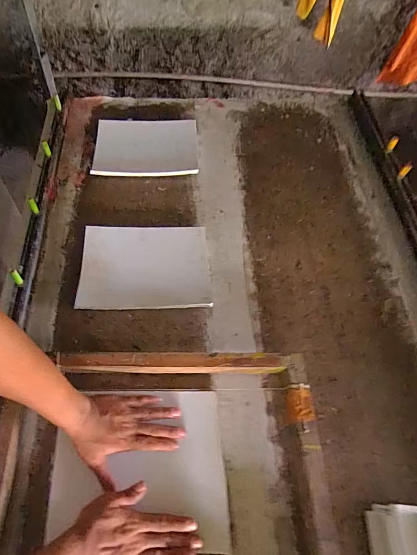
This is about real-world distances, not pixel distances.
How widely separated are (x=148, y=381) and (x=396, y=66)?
1.62m

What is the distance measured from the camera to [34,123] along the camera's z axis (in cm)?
147.5

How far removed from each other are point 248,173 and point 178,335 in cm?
46.4

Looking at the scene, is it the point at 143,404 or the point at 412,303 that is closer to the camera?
the point at 143,404

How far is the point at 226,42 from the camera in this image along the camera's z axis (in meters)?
1.50

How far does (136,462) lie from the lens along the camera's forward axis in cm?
53.0

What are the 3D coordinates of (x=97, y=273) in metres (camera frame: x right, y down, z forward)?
(-0.237, -0.007, 0.697)

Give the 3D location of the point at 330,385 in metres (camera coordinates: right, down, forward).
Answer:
(0.211, 0.198, 0.654)

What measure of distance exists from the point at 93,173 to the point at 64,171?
80 millimetres

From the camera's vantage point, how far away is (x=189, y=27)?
1432 mm

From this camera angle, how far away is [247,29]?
148.1cm

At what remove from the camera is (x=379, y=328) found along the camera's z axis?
71.9 cm

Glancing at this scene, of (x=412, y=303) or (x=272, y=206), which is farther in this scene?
(x=272, y=206)

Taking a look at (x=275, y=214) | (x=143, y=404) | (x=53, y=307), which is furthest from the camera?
(x=275, y=214)

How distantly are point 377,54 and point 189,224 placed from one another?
1.36 meters

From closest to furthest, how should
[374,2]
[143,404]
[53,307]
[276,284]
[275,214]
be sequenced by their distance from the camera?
1. [143,404]
2. [53,307]
3. [276,284]
4. [275,214]
5. [374,2]

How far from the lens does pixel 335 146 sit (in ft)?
3.19

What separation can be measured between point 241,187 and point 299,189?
0.14 metres

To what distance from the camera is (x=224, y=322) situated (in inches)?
27.14

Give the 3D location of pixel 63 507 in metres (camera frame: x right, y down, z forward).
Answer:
(-0.222, 0.354, 0.479)

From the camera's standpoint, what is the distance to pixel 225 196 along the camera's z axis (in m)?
0.85

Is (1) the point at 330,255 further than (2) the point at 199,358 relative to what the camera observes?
Yes

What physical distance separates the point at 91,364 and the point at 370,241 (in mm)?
644
